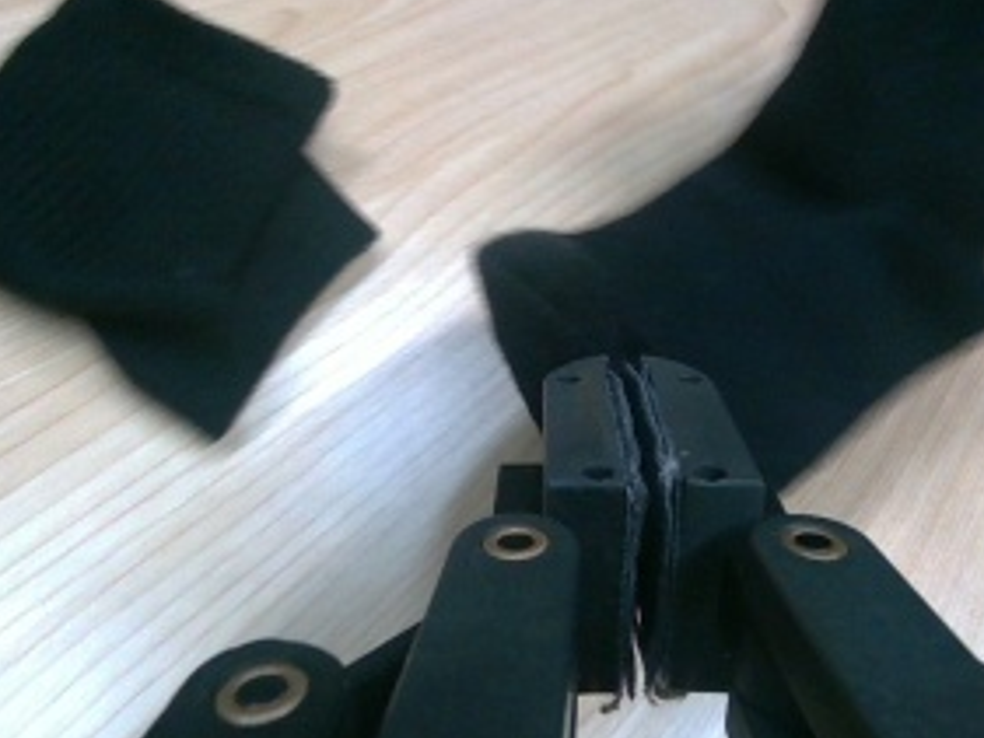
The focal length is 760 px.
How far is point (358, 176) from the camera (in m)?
0.235
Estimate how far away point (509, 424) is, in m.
0.193
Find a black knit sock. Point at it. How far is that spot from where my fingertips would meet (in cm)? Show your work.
Where the fingertips would meet: pixel (614, 449), depth ≈ 11.4 cm
Black knit sock: pixel (120, 187), depth ≈ 18.4 cm
Ahead = object depth − fingertip depth = 18.4 − 11.4 = 7.0 cm
Right of the fingertips ≈ -11.4 cm
Down from the fingertips ≈ -5.9 cm
Straight-line distance = √(ahead² + right² + down²) = √(7.0² + (-11.4)² + (-5.9)²) = 14.6 cm
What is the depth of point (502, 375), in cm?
20.2
